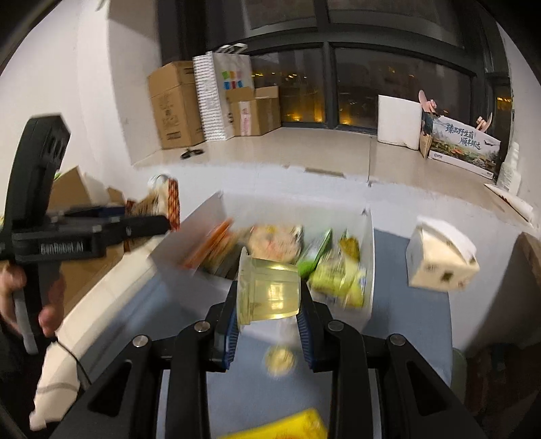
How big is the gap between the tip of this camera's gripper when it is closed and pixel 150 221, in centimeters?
10.4

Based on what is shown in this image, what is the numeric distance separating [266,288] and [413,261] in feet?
1.11

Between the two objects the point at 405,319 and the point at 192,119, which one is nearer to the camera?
the point at 405,319

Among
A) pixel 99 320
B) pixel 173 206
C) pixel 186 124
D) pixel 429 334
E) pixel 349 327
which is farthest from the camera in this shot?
pixel 186 124

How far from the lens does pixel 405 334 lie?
0.776 ft

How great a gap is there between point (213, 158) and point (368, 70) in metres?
0.75

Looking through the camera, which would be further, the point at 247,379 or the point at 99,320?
the point at 99,320

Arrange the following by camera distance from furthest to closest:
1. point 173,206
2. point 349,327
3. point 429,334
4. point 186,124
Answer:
point 186,124 → point 429,334 → point 173,206 → point 349,327

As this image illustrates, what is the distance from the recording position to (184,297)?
28.5cm

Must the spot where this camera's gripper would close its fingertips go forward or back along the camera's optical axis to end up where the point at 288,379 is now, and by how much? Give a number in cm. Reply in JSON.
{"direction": "forward", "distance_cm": 9.1}

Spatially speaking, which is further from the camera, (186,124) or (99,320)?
(186,124)

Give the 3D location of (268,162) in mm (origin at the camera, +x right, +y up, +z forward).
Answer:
(4, 171, 483)

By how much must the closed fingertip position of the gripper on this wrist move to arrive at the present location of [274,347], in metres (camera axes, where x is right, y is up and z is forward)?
(0.010, -0.122, 0.131)

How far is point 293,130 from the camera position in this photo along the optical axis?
0.82m

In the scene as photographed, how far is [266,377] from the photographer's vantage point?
0.23 m

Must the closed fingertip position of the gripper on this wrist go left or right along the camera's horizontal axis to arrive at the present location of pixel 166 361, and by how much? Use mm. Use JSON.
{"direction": "left", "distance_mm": 40}

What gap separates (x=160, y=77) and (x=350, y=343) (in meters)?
1.00

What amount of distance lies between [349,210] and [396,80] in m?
0.76

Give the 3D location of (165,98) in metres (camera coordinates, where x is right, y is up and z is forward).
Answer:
(-0.424, 0.569, 0.664)

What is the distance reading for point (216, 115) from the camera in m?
0.72

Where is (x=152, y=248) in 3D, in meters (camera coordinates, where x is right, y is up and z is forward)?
(-0.524, -0.065, 0.853)

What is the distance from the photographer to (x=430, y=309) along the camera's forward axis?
0.837 ft

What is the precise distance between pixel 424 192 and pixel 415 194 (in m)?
0.02

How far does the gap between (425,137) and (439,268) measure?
18.10 inches

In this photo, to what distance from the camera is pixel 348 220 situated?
1.093 ft

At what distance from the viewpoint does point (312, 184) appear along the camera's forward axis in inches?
17.64

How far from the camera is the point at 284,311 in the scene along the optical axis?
0.322ft
